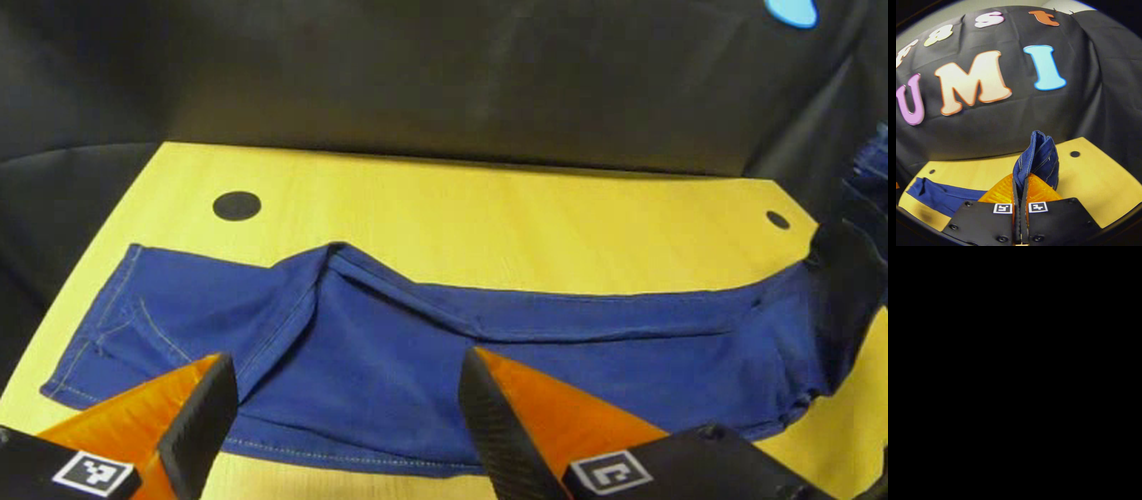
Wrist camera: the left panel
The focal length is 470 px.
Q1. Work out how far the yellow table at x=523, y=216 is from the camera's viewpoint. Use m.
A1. 0.544m

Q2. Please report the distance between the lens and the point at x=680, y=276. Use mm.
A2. 504mm

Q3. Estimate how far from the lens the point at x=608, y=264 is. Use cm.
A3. 50.4cm

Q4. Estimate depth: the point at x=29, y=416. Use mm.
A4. 219mm

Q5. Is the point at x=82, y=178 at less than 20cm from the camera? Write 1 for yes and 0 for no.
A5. 0

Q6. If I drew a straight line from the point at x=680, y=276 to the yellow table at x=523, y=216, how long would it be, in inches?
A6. 8.5in

